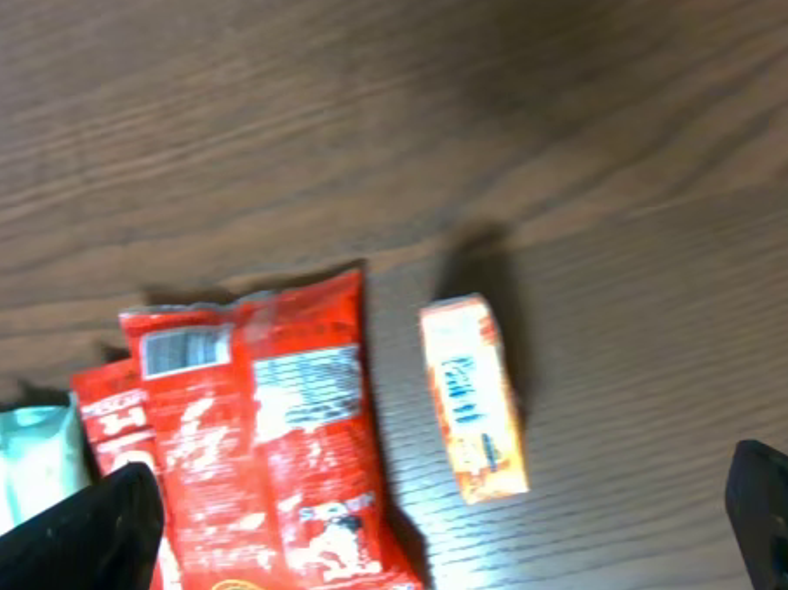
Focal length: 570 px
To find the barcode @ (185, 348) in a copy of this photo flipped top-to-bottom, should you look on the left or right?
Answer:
left
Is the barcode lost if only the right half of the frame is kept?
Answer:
yes
